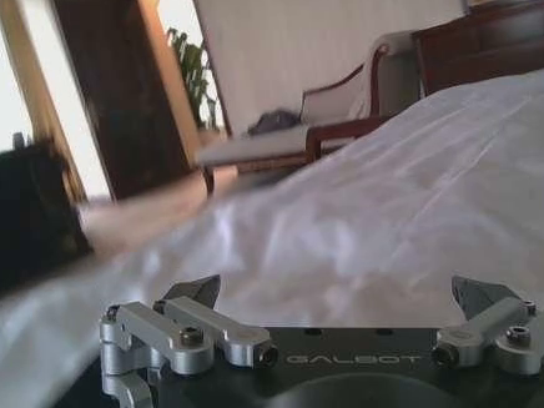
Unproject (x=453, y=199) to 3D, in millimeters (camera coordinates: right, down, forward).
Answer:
(182, -5, 476)

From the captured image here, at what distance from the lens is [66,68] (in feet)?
14.418

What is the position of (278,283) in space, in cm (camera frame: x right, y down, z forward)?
(0.7, 6.8, 42.4)

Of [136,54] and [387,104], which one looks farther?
[136,54]

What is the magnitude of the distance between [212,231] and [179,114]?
15.201 ft

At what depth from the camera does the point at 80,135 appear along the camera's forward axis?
4.587 meters

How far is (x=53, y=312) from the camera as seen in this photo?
19.20 inches

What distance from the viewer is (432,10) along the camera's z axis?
3194 mm

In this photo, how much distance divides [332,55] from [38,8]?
267.0 centimetres

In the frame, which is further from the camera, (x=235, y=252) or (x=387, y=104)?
(x=387, y=104)

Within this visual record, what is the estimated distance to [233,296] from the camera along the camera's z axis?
0.422m

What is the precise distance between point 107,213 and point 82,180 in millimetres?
734

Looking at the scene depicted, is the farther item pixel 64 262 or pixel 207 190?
pixel 207 190

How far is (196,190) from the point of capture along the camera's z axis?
4.328 metres

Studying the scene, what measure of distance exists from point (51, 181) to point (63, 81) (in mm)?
1855

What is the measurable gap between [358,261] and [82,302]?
0.278m

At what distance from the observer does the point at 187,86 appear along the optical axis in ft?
16.076

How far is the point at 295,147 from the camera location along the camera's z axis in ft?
11.044

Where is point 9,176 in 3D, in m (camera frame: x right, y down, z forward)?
(-1.464, -0.158, 2.855)

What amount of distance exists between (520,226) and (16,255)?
2934 millimetres

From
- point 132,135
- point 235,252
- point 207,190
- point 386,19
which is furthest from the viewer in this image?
point 132,135

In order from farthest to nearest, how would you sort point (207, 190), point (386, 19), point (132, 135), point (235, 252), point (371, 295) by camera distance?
1. point (132, 135)
2. point (207, 190)
3. point (386, 19)
4. point (235, 252)
5. point (371, 295)

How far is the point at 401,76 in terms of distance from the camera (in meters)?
3.032
